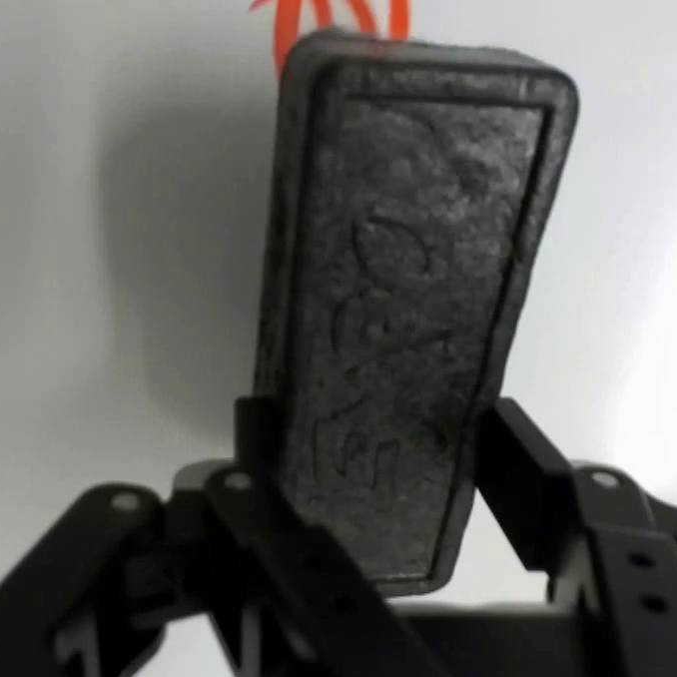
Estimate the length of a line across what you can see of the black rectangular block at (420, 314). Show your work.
Real span ≈ 5.2 cm
Opposite edges: (265, 274), (511, 338)
Span in pixels = sqrt((511 - 265)^2 + (338 - 274)^2) = 254 px
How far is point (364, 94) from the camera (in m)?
0.13
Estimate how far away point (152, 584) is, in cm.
11.5
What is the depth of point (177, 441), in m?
0.24
